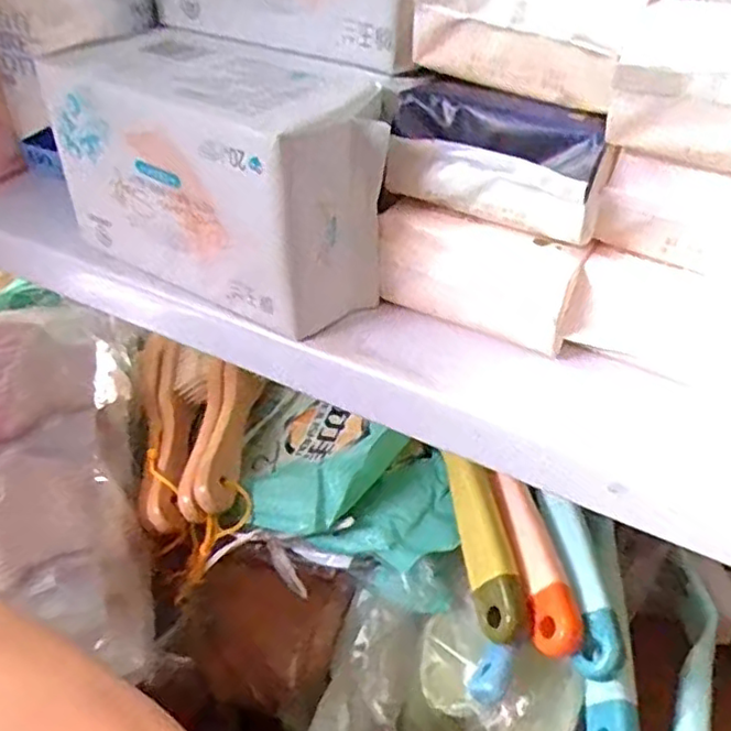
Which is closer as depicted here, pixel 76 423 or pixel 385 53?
pixel 385 53

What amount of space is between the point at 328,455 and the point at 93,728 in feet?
0.767

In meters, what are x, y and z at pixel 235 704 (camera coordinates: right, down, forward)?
(-0.098, 0.255, 0.536)

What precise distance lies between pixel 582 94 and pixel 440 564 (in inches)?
10.40

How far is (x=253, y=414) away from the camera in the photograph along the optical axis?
51.6 centimetres

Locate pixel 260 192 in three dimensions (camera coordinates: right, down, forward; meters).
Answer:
(-0.042, -0.069, 0.285)

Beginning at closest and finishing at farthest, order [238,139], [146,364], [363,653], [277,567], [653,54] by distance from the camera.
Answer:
[653,54], [238,139], [363,653], [277,567], [146,364]

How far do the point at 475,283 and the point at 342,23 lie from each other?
12.7 cm

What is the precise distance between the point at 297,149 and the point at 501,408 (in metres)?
0.136

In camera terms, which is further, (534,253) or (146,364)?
(146,364)

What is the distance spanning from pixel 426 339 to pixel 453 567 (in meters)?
0.160

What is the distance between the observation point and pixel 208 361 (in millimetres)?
537

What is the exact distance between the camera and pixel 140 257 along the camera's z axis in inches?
13.80

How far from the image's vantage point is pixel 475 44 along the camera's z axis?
0.289 meters

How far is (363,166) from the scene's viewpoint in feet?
0.967

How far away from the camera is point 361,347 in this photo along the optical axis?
31.5 centimetres

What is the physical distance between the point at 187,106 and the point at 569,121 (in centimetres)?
15.2

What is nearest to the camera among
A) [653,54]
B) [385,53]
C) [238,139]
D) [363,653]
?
[653,54]

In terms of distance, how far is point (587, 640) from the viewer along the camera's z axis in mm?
357

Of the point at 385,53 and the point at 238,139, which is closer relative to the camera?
the point at 238,139

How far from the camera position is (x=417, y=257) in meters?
0.318

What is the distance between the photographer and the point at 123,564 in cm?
44.1

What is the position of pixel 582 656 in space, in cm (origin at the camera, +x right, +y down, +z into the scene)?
(10.9, 14.5, 35.5)
